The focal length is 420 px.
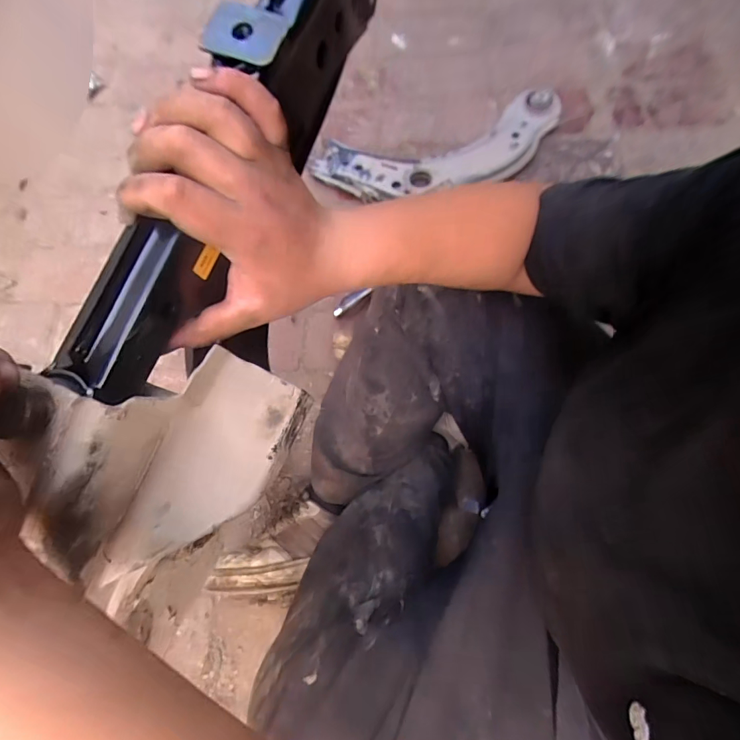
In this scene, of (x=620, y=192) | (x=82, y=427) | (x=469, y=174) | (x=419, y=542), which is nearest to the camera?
(x=82, y=427)

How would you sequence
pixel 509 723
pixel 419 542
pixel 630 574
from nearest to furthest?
1. pixel 630 574
2. pixel 509 723
3. pixel 419 542

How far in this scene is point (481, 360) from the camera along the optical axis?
0.47 m

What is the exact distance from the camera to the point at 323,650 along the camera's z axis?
389mm

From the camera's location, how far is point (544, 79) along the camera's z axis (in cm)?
88.7

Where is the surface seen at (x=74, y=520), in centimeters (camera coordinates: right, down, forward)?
(-14.9, 7.6, 21.2)

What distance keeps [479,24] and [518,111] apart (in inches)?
12.14

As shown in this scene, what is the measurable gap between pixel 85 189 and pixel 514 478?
3.062 feet

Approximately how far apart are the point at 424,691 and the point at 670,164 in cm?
99.4

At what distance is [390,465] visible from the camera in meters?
0.58

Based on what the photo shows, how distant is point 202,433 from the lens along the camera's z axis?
266 millimetres

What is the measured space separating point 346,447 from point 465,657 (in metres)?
0.28

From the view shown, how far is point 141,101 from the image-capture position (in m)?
0.83

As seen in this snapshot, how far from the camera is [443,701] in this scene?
0.38 m

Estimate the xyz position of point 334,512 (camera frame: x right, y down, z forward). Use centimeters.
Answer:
(-5.1, 20.3, 59.9)

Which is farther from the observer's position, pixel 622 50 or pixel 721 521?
pixel 622 50

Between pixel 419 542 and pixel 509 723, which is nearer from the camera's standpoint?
pixel 509 723

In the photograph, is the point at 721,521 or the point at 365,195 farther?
the point at 365,195

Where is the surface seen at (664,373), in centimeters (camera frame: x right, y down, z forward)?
(19.8, 0.2, 28.3)

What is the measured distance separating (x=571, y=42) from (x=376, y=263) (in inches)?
34.03

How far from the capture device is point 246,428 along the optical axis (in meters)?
0.27

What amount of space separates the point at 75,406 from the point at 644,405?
0.35m

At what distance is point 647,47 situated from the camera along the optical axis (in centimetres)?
89.1
